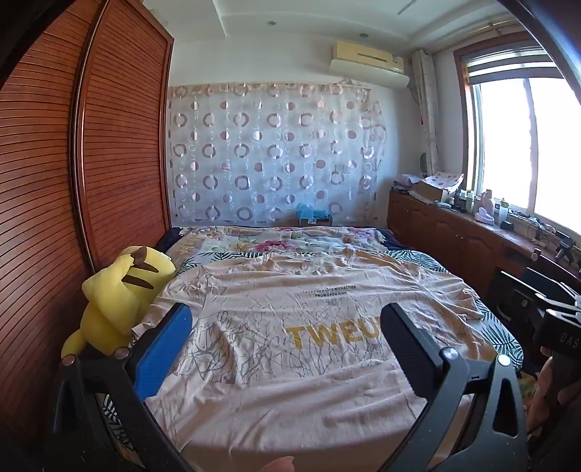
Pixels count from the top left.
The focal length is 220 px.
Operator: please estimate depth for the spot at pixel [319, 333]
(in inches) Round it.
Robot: 12 inches
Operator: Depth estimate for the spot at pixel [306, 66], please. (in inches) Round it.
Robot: 62 inches
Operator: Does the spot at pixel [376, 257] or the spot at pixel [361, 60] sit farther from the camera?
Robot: the spot at pixel [361, 60]
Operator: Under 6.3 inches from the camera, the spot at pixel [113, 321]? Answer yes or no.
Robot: no
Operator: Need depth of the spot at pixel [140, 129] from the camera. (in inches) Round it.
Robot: 30 inches
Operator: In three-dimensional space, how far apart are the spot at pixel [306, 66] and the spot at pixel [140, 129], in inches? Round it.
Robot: 64 inches
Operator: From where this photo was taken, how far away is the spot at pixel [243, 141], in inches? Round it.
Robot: 71 inches
